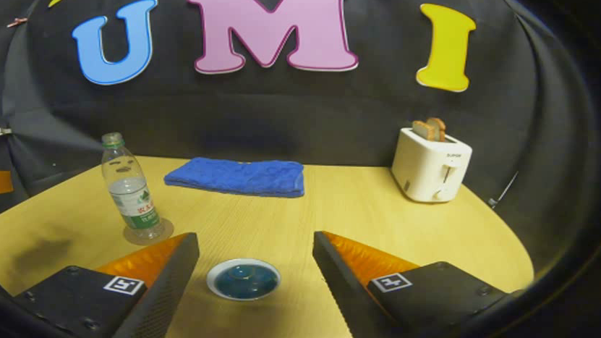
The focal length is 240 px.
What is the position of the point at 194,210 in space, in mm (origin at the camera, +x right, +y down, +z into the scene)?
(-202, 97, 413)

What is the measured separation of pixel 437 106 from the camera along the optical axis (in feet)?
1.735

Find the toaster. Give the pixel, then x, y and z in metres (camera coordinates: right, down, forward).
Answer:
(430,164), at (0.276, -0.005, 0.433)

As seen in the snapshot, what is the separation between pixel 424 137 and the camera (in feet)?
1.595

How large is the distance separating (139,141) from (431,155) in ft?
2.590

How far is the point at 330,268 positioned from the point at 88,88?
0.794 m

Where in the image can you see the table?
[339,205]

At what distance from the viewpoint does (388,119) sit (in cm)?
56.3

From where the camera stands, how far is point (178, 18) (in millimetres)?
384

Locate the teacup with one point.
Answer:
(243,279)

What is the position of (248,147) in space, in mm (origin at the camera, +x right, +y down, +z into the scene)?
(-139, -66, 609)

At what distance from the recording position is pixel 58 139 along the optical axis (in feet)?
1.405

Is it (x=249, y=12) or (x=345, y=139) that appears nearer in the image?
(x=249, y=12)

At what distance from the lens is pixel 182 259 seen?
11.2cm

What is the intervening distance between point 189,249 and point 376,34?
1.841ft

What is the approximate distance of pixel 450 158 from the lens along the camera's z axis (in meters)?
0.407

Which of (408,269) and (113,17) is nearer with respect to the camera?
(408,269)

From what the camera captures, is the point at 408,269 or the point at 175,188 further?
the point at 175,188

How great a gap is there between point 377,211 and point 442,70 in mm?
429

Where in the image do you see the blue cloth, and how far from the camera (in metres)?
(235,176), 0.529 metres

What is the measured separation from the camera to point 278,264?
0.310 meters
